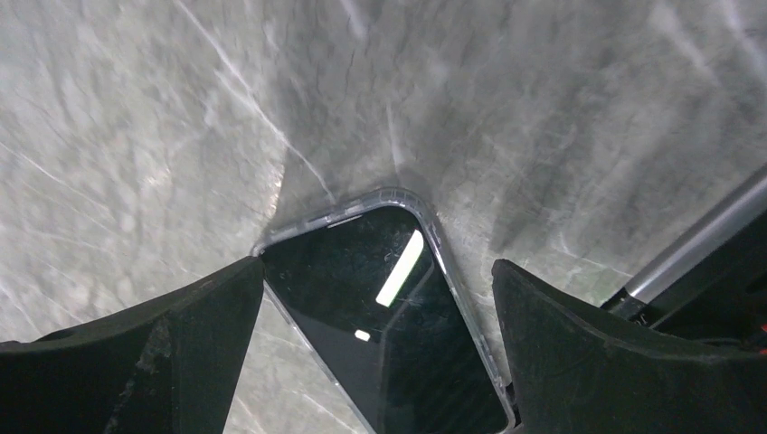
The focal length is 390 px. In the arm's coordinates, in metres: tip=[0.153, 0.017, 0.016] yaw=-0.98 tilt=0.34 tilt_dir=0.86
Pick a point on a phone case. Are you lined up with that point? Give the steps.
Phone case: at (401, 198)
Where the gripper would land: (377, 256)
Error right in the image ≈ 0.009 m
Error up in the image ≈ 0.024 m
Image right, in the arm's axes = (cos(yaw), sin(yaw)) = (cos(-0.98), sin(-0.98)) = (0.557, -0.830)
Image up, in the arm's axes = (-sin(yaw), cos(yaw)) = (0.830, 0.557)
Move = error right * image right + error up * image up = 0.009 * (0.557, -0.830) + 0.024 * (0.830, 0.557) = (0.025, 0.006) m
Goal = tip + move = (0.153, 0.017) + (0.025, 0.006) = (0.178, 0.023) m
Distance to move = sqrt(0.025^2 + 0.006^2) = 0.026 m
Lined up (within 0.02 m)? 0.026 >= 0.02, so no
